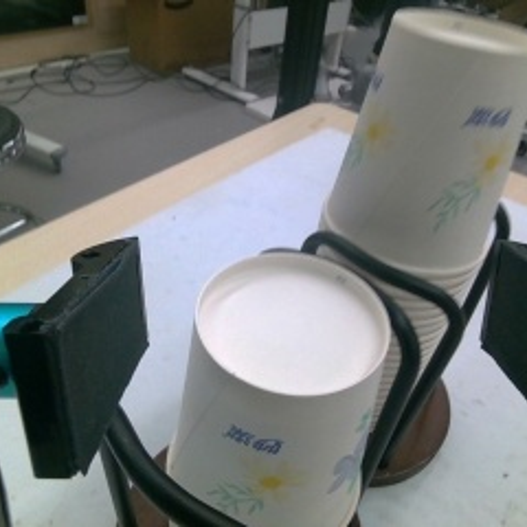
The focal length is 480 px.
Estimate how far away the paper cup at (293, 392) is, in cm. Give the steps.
Actual size ≈ 5.1 cm
Opposite edges: (186, 371), (372, 408)
Apparent size = √((372 − 186)² + (408 − 371)²) = 190 px
Depth = focal length × actual size / apparent size = 480 × 5.1 / 190 = 12.9 cm
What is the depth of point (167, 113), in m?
2.08
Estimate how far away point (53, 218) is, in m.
1.42
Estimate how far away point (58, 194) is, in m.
1.52
